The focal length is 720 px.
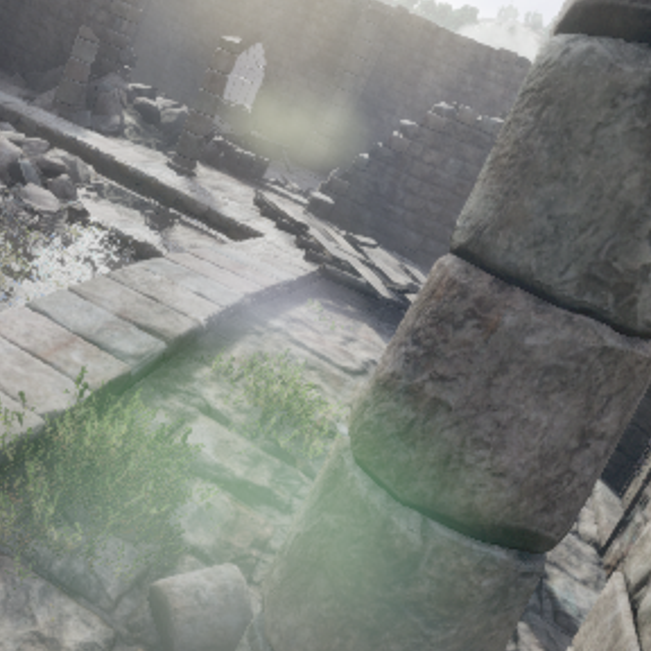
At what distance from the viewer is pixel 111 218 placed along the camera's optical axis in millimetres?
11866

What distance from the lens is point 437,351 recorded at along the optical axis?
1.56 meters

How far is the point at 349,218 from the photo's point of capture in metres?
18.5

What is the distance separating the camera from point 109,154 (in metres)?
13.5

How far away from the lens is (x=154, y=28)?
28.4 meters

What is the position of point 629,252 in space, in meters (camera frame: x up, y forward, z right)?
(0.15, 1.38, 0.56)

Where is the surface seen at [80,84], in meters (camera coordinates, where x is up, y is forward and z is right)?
(5.90, 16.52, -5.98)

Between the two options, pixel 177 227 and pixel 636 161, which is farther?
pixel 177 227

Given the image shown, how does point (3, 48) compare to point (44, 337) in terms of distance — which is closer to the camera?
point (44, 337)

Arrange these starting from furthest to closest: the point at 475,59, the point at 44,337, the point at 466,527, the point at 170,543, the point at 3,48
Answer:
the point at 475,59, the point at 3,48, the point at 44,337, the point at 170,543, the point at 466,527

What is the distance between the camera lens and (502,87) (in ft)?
84.8

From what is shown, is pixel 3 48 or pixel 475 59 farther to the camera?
pixel 475 59

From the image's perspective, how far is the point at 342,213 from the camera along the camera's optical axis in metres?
18.6

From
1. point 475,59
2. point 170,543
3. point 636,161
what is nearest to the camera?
point 636,161

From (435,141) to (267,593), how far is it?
16810 millimetres

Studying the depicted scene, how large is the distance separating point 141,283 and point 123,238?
136 inches

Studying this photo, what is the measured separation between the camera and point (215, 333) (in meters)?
8.42

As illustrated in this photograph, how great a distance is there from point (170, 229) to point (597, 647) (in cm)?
986

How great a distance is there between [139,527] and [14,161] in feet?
25.5

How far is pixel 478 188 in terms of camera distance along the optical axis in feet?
5.10

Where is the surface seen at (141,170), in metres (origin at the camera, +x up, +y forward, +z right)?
(3.04, 13.41, -3.56)

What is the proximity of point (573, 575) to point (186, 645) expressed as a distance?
14.0 feet

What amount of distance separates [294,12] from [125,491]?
25.7 m
